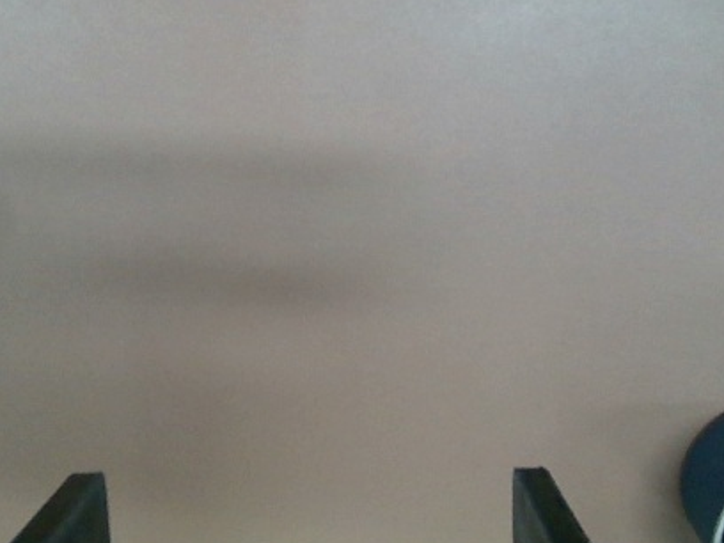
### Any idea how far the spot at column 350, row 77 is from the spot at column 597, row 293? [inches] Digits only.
10.6

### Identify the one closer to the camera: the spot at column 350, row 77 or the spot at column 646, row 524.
spot at column 350, row 77

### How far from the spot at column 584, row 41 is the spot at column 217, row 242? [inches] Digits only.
13.3

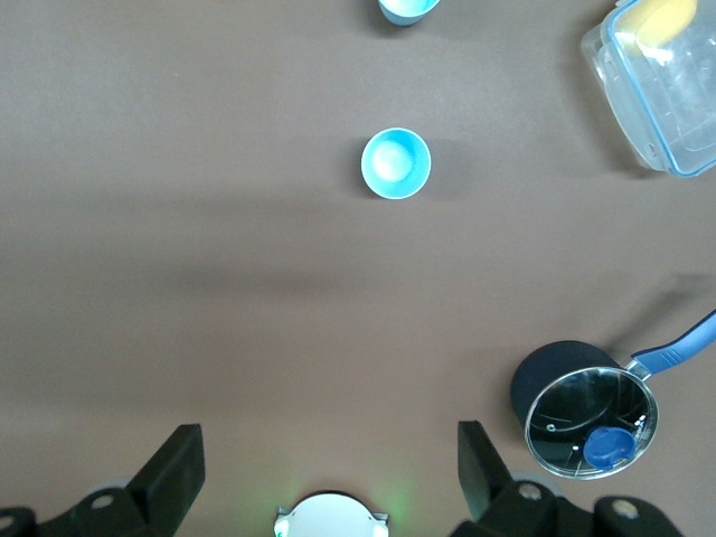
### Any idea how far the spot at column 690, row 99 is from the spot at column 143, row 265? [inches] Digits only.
27.8

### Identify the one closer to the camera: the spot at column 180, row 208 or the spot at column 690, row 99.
spot at column 690, row 99

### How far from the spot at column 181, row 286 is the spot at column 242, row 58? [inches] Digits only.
12.3

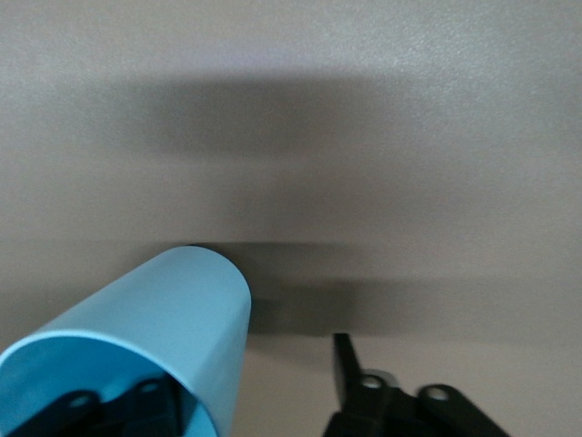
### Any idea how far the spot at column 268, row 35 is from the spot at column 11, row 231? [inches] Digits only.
6.7

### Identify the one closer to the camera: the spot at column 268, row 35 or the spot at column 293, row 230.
spot at column 268, row 35

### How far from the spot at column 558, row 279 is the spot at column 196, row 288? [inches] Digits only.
6.6

